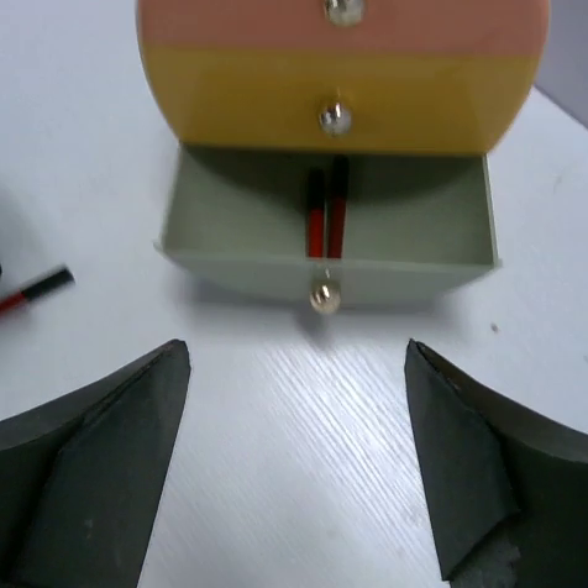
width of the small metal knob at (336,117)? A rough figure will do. Approximately 2 centimeters.
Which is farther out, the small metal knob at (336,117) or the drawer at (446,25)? The small metal knob.
